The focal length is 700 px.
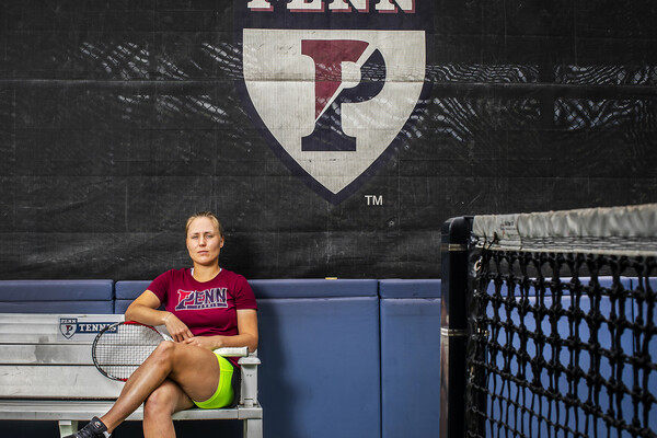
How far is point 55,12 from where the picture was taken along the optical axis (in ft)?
10.4

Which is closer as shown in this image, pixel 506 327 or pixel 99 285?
pixel 506 327

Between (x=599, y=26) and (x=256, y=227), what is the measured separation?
6.14 ft

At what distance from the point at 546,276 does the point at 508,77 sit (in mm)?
962

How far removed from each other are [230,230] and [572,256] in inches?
77.9

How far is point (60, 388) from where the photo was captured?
9.51ft

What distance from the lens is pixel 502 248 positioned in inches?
67.6

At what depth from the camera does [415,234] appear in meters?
3.26

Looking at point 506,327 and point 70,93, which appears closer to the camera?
point 506,327

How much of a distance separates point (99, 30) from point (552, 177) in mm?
2210

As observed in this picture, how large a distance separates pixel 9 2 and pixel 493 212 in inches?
95.0

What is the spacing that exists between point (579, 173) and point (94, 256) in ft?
7.50

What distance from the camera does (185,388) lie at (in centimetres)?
258

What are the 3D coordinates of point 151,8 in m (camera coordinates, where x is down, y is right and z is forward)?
(-0.97, -0.81, 3.20)

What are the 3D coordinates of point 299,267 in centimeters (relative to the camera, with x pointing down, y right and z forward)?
(23, -13, 322)

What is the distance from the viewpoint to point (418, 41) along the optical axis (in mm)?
3260

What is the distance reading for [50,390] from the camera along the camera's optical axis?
2.90 meters

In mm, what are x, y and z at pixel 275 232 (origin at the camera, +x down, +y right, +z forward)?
(63, -245, 3219)

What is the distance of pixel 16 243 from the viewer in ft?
10.3

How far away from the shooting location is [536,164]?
3289 millimetres
